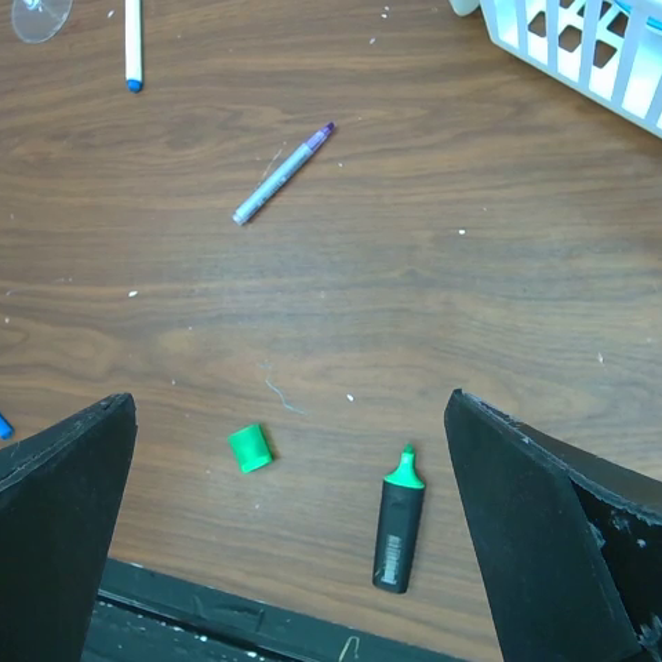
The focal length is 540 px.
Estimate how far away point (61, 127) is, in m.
0.52
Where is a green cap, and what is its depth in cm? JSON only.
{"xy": [247, 442], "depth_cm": 40.4}
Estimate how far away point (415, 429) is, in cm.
37.4
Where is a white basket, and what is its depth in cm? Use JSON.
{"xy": [651, 62], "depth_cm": 31.7}
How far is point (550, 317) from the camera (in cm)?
34.8
